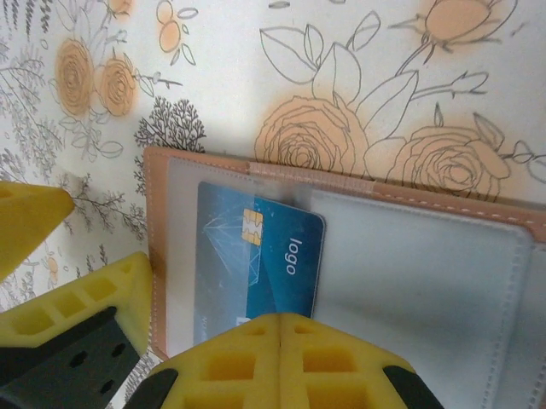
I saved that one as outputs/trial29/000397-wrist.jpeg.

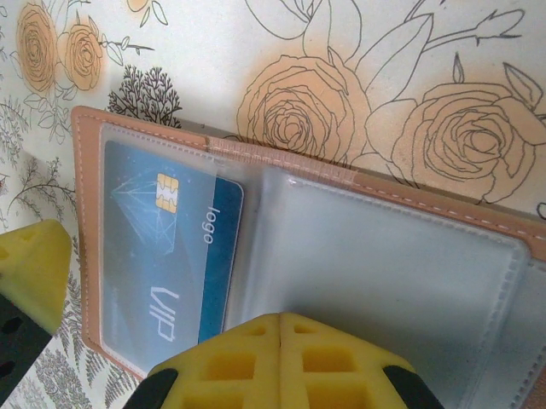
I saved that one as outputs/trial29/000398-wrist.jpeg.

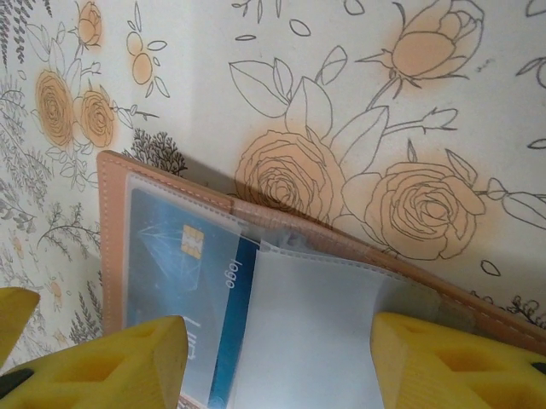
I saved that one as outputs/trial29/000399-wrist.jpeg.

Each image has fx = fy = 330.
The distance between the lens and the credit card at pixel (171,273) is 12.3 cm.
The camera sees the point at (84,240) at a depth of 19.2 cm.
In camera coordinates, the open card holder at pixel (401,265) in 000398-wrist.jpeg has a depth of 7.9 cm.
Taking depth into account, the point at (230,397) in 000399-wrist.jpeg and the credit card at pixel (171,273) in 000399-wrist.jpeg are 5.4 cm apart.
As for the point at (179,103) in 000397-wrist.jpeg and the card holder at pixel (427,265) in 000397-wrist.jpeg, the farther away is the point at (179,103) in 000397-wrist.jpeg.
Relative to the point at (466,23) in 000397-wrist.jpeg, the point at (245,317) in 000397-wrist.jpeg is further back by 5.0 cm.
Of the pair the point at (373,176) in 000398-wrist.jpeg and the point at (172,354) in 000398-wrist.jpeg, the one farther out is the point at (172,354) in 000398-wrist.jpeg.
